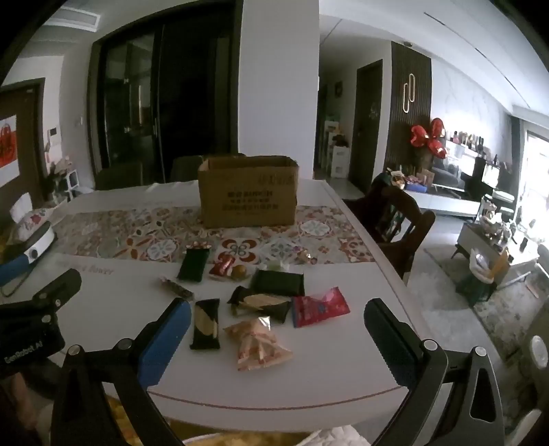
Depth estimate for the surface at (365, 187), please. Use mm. approx. 2933 mm
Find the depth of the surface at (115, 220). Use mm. approx. 551 mm
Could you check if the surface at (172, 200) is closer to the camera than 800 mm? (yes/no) yes
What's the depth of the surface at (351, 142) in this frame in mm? approx. 3262 mm
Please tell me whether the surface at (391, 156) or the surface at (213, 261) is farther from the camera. the surface at (391, 156)
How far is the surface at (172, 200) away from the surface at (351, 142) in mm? approx. 3421 mm
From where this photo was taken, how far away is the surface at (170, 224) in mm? approx. 526 mm
